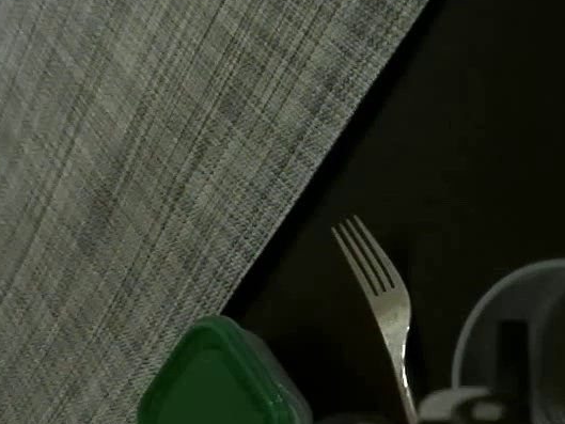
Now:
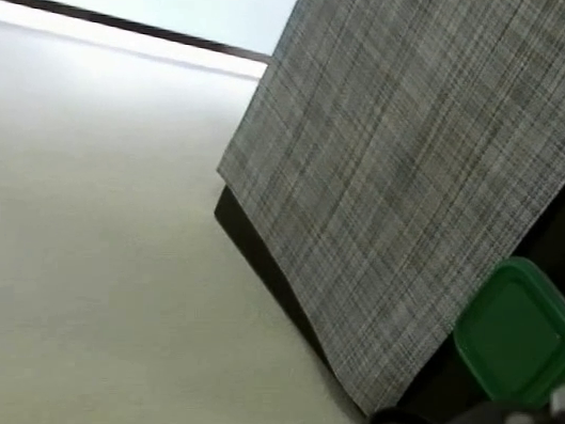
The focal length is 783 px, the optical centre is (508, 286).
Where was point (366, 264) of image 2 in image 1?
[56, 329]
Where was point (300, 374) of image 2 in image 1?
out of view
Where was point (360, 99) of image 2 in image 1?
[52, 118]
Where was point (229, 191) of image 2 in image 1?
out of view
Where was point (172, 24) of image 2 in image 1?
out of view
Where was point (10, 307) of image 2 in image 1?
out of view
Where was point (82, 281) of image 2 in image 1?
out of view
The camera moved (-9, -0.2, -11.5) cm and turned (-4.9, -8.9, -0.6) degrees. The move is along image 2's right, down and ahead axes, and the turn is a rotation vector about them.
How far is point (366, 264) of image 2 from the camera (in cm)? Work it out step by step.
In image 1: (56, 329)
Lens distortion: small
Corrected for the turn = (56, 329) rotated by (4.9, 8.9, 0.6) degrees = (206, 257)
Parallax in x = 206 - 366 = -160 px
Pixels from centre = 206 - 508 = -302 px
Depth = (focal length * move right - pixels from centre * move ahead) / parallax = (783 * (-9) - (-302) * (-11.5)) / (-160) = (-7047 - 3473) / (-160) = -10520 / (-160) = 65.8 cm
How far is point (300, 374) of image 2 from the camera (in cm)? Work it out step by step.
In image 1: out of view, so can't triangulate
Depth by eye ≈ 68.6 cm
